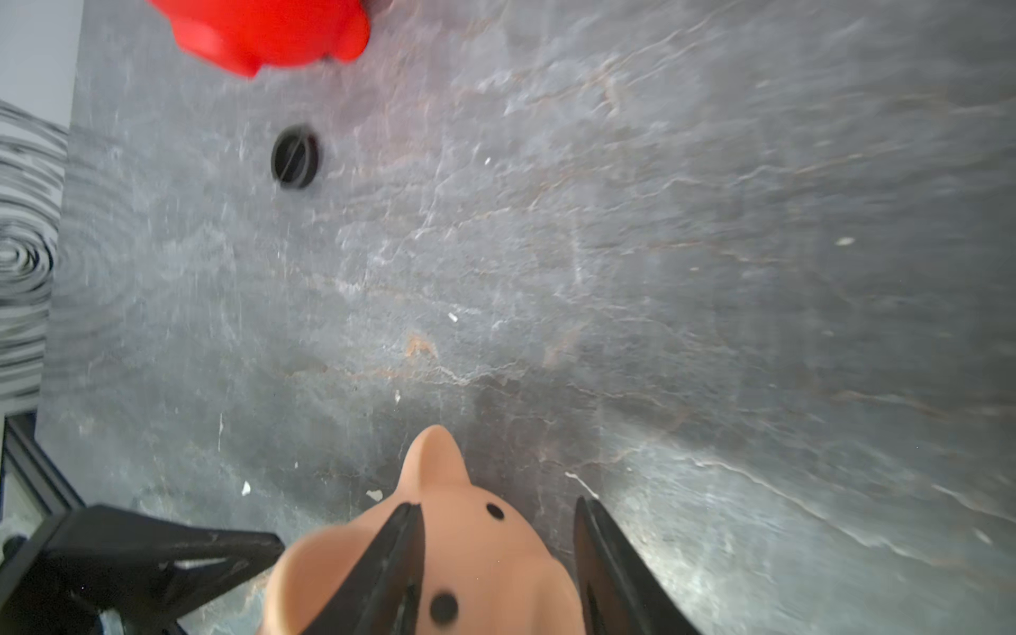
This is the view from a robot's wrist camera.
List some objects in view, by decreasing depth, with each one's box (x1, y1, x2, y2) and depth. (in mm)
black round cap: [271, 124, 319, 189], 217 mm
red piggy bank: [150, 0, 370, 78], 160 mm

